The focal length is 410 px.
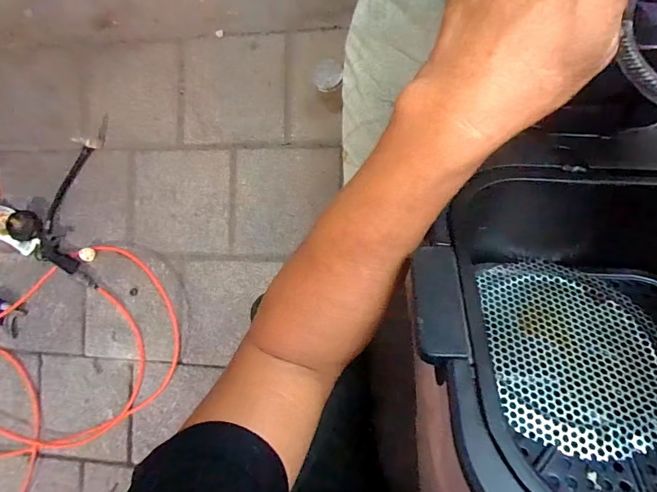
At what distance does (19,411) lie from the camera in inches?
38.37

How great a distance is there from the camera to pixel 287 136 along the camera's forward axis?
0.910m

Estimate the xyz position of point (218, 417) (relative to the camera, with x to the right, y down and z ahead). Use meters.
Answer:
(-0.073, 0.114, 0.272)

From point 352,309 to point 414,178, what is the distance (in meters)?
0.099

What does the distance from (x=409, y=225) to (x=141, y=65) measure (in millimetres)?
960

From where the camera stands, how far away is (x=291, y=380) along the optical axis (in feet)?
0.959

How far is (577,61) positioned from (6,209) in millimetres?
1187

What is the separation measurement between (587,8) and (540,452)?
0.265m

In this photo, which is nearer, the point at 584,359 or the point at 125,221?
the point at 584,359

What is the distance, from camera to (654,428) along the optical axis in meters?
0.279

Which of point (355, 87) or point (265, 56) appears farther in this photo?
point (265, 56)

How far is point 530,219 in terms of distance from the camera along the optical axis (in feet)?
1.259

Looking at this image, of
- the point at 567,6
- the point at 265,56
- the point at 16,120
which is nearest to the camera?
the point at 567,6

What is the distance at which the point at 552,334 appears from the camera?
0.329 metres

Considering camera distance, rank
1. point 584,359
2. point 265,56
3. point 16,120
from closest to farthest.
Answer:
point 584,359
point 265,56
point 16,120

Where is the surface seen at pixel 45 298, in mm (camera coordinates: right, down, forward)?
(-679, 125, 993)

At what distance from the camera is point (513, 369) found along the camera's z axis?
31.0 centimetres

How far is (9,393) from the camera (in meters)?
0.967

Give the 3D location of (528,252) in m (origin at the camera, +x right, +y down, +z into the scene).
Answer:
(0.189, 0.006, 0.384)

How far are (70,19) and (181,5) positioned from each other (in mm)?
258

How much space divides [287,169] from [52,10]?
644 millimetres

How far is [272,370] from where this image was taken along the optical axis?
0.965ft

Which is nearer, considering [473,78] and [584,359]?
[473,78]
